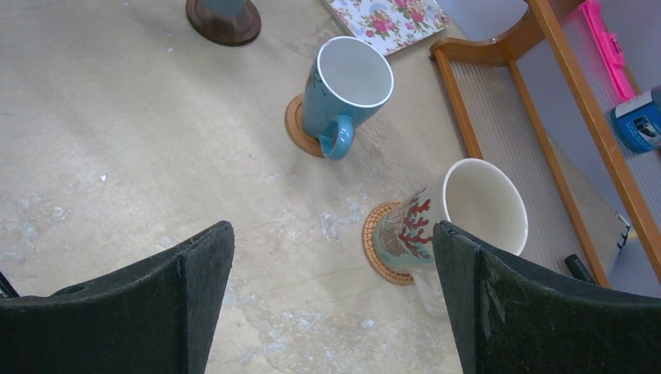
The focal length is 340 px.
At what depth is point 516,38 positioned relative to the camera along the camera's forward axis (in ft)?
1.80

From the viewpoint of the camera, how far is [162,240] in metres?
0.31

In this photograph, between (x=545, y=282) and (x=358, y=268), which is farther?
(x=358, y=268)

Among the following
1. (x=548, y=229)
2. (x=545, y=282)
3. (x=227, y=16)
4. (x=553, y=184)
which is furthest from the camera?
(x=553, y=184)

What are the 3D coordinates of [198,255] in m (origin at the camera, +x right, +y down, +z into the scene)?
(-0.045, 0.021, 0.110)

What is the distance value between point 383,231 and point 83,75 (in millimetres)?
345

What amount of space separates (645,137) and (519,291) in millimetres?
426

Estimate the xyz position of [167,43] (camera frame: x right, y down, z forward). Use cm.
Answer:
(-19.3, -17.1, 38.2)

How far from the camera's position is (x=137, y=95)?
13.74 inches

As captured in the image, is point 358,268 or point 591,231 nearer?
point 358,268

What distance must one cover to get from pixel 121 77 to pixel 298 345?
12.93 inches

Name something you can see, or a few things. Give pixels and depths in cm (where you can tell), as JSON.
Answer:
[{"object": "light blue cup", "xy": [347, 89]}, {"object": "tan coaster", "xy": [295, 128], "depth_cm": 40.1}, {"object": "woven coaster", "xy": [369, 238], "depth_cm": 39.1}]

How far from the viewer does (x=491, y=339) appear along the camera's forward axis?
3.72 inches

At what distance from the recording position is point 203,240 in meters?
0.12

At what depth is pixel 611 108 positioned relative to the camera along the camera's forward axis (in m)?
0.41

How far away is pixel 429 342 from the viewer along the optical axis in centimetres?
38.1

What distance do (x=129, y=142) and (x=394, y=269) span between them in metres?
0.30

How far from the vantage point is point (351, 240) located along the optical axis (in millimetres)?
387
